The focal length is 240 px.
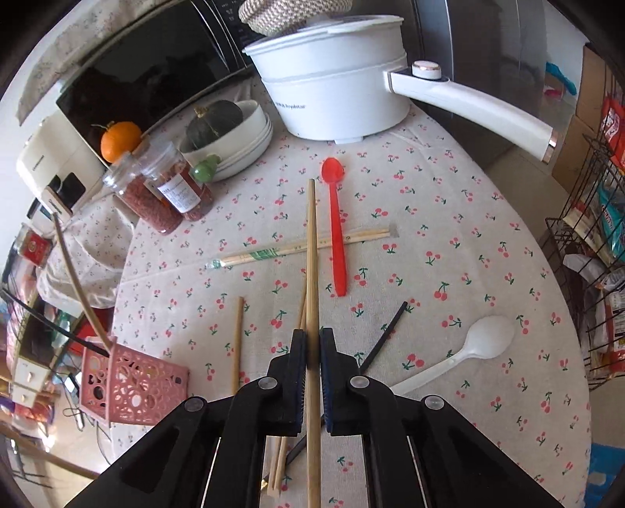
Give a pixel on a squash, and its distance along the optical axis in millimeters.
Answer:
(216,124), 286 millimeters

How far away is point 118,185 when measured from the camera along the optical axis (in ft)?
0.75

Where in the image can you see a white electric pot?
(331, 98)

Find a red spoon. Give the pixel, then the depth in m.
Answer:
[336, 231], 0.236 m

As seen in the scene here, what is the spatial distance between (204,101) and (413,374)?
0.62 metres

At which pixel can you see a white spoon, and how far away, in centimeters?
(468, 352), 15.1 centimeters

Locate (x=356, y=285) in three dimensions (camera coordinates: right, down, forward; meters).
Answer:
(0.037, 0.009, 0.214)

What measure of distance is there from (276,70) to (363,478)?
428mm

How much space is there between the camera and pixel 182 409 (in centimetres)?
6.0

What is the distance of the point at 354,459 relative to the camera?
0.472 ft

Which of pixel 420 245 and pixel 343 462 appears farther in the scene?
pixel 420 245

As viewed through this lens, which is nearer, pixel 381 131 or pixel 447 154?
pixel 447 154

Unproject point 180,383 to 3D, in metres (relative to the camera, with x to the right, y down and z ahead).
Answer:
(-0.138, 0.112, 0.202)

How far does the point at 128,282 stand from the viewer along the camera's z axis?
1.030 feet

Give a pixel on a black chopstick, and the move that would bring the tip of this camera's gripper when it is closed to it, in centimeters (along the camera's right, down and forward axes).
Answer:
[384,336], offset (5.5, 1.3, 5.4)

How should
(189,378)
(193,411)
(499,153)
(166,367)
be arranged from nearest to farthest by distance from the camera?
1. (193,411)
2. (166,367)
3. (189,378)
4. (499,153)

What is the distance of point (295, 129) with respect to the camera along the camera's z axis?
312mm

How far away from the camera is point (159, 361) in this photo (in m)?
0.18

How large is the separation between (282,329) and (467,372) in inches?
6.47

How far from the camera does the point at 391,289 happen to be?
0.665ft

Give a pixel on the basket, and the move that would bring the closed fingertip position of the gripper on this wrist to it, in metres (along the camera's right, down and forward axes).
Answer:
[133,383], offset (-0.154, 0.055, 0.015)

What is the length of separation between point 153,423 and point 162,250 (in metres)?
0.26

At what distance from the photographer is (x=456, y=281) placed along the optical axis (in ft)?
0.61
